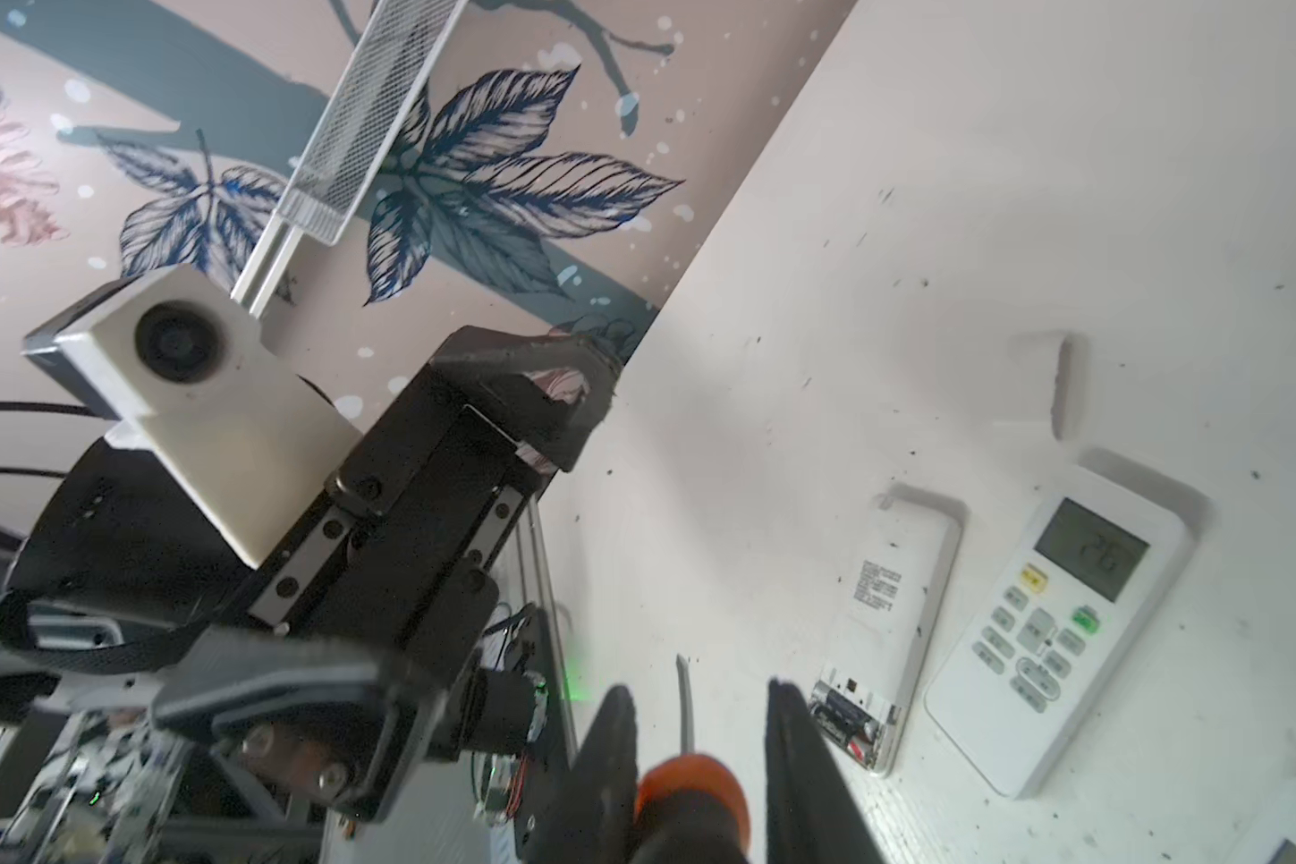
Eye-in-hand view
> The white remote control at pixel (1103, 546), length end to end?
~12.8 centimeters.
